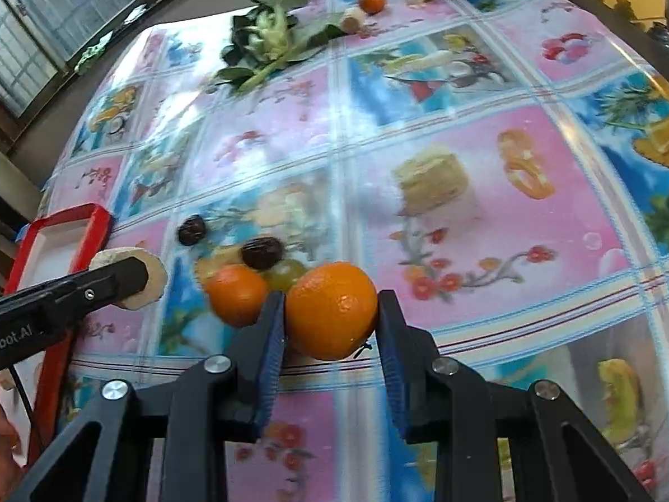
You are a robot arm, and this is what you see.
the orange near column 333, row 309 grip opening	0.030 meters.
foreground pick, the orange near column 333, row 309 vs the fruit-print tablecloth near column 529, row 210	The orange.
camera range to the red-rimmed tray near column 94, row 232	0.285 meters.
